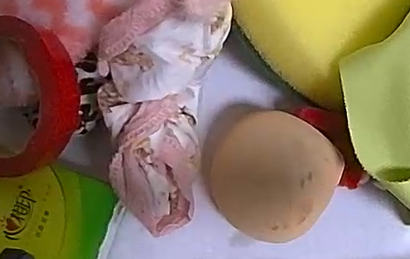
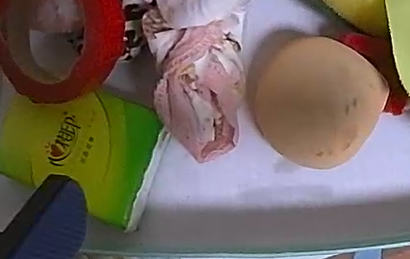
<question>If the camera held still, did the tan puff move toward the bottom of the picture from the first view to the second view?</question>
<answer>no</answer>
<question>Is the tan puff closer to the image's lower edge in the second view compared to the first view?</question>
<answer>no</answer>
